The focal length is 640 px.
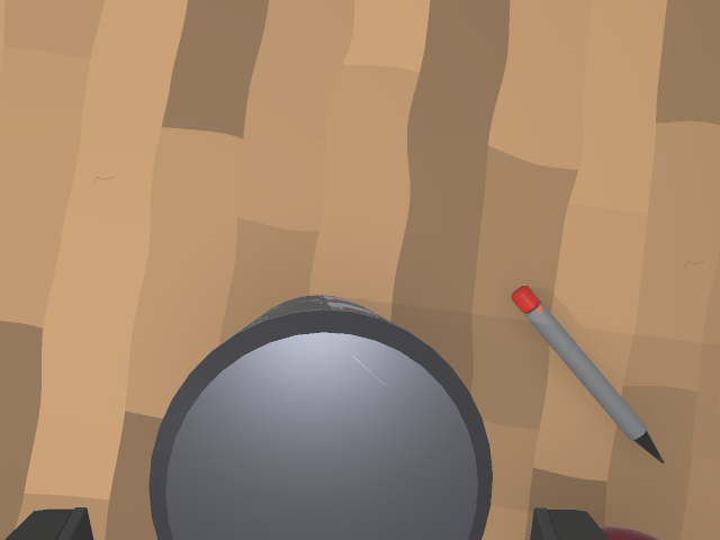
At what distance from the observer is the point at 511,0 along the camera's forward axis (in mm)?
248

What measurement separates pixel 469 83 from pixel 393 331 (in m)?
0.153

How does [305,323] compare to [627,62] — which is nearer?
[305,323]

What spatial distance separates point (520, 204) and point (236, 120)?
113 millimetres

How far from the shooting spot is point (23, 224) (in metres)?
0.233

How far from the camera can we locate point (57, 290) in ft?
0.767

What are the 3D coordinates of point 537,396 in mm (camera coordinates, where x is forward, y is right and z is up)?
(247, 68, -49)

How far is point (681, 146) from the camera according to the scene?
25.2cm

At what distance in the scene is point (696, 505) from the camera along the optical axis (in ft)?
0.823

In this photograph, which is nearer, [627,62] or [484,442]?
[484,442]

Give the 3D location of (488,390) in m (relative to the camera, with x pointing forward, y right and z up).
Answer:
(0.245, 0.049, -0.046)

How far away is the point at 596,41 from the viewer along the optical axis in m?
0.250

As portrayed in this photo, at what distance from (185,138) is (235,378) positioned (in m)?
0.145

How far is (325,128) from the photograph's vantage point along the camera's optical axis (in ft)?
0.794

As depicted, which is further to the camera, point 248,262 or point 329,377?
point 248,262

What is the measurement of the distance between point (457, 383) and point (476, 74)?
0.521 ft

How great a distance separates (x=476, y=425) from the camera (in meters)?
0.123
